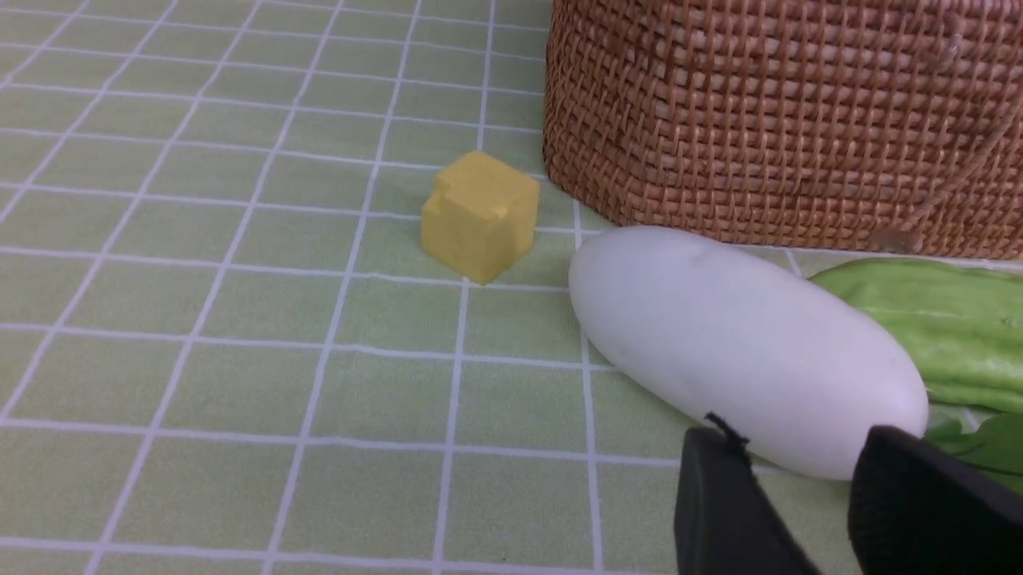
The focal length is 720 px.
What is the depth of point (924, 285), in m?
0.24
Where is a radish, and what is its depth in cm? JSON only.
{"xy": [743, 351], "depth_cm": 21.1}
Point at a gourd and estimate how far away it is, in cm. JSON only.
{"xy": [934, 319], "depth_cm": 23.5}
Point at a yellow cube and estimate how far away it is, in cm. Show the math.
Location: (479, 216)
Edges: (453, 269), (508, 164)
Span in pixels = √((508 − 453)² + (269 − 164)²) = 119 px
True span ≈ 4.7 cm
Depth = focal length × true span ÷ span in pixels = 720 × 4.7 ÷ 119 = 28.4 cm
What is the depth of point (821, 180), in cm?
29.3
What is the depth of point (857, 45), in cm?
25.6
